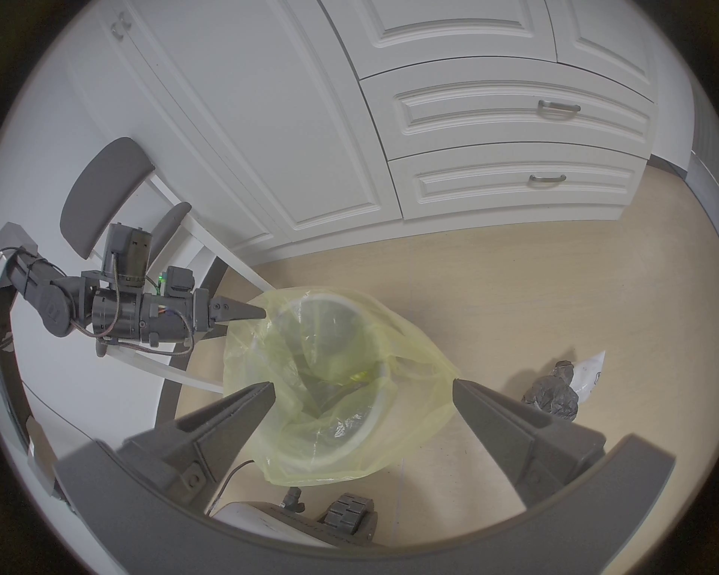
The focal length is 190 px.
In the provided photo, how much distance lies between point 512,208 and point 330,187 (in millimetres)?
506

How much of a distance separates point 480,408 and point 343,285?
21.59 inches

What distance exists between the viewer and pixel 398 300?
50.3cm

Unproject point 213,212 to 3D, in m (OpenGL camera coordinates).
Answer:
(-0.520, 0.273, -0.564)

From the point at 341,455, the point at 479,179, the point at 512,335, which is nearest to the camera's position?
the point at 341,455

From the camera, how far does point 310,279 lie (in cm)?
67.2

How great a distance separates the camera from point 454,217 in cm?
50.8

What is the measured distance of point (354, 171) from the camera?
42.6 cm

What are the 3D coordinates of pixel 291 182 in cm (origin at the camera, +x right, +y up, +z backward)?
(-18.0, 28.4, -46.5)

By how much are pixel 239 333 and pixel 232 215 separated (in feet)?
1.703

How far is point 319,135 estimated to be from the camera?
353 millimetres

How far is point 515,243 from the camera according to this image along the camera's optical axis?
44.9cm

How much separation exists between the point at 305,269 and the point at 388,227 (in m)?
0.338

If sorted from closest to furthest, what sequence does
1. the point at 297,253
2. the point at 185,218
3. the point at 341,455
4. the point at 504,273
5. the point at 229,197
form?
the point at 341,455, the point at 185,218, the point at 504,273, the point at 229,197, the point at 297,253

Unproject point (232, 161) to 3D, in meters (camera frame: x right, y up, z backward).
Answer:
(-0.337, 0.340, -0.403)

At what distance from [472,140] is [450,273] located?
321 mm

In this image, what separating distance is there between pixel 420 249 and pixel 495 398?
54.3 cm

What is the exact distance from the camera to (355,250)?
66.2 cm

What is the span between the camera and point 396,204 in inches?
19.43

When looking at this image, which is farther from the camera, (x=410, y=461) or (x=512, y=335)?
(x=512, y=335)

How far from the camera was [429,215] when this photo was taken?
1.658 ft

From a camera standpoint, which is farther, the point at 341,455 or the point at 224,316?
the point at 224,316

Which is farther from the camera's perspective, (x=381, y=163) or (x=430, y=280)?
(x=430, y=280)
